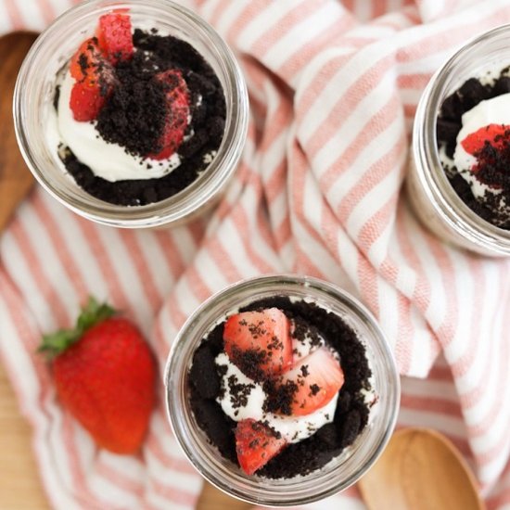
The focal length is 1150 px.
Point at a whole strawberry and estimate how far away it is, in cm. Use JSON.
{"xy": [104, 376], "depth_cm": 41.0}
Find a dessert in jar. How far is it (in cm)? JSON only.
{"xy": [135, 113], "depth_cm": 35.9}
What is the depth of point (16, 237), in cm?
43.0
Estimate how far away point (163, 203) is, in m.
0.361
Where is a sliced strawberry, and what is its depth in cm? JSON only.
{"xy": [172, 113], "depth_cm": 36.0}
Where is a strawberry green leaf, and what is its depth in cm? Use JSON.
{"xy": [78, 330], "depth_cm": 41.5}
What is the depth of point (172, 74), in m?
0.364
